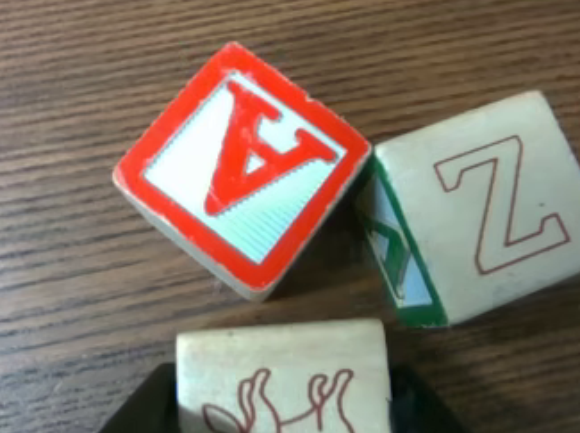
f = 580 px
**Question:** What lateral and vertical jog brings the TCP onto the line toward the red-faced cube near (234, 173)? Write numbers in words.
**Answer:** eight millimetres left, thirty-six millimetres up

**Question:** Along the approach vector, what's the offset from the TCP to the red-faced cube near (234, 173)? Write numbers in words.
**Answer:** ten millimetres

